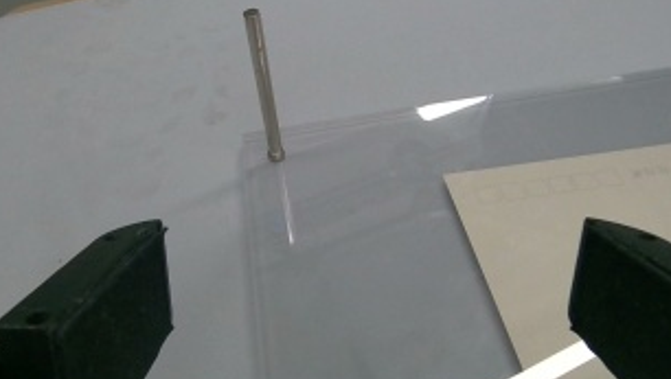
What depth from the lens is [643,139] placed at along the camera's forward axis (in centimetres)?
21.9

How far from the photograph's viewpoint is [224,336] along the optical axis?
6.31 inches

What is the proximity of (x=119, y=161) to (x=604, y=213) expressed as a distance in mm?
214

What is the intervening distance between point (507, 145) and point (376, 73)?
0.09 meters

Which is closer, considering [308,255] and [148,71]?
[308,255]

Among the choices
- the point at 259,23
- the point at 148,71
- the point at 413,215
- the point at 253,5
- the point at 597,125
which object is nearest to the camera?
the point at 259,23

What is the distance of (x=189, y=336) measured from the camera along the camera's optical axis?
0.528 feet

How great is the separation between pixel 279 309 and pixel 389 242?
0.163 ft

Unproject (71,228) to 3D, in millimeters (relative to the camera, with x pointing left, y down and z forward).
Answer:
(113, 17, 197)

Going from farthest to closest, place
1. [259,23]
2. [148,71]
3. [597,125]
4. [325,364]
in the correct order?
[148,71]
[597,125]
[259,23]
[325,364]

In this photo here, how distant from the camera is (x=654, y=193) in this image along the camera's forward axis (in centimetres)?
19.6

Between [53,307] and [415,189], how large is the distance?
6.28 inches

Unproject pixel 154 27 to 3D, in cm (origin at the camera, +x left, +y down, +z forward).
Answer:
(12.0, -10.7, 31.6)

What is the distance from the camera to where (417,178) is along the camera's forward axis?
0.21 metres

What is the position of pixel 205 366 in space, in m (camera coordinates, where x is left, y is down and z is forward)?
(0.043, 0.059, 0.153)

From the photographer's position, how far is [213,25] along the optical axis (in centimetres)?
31.3

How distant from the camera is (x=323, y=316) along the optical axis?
6.46 inches

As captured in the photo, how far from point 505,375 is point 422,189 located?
0.271 ft

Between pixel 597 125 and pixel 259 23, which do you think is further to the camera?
pixel 597 125

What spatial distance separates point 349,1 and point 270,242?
0.669 feet

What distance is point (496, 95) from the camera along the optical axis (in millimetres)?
247

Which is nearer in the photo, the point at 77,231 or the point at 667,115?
the point at 77,231

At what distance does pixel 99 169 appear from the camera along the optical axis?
0.22 metres
